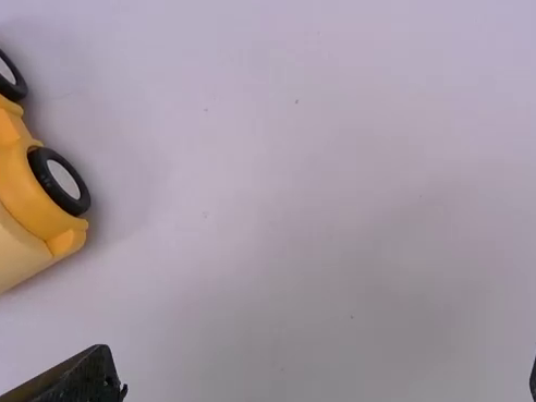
Right now, the black wheel at (58, 178) is 4.4 inches from the gripper tips.
I need to move sideways to line up with the yellow car at (32, 199), and the move is 3.6 inches to the left.
Only counting the approach direction, the yellow car at (32, 199) is forward of the fingertip plane by 2.0 inches.
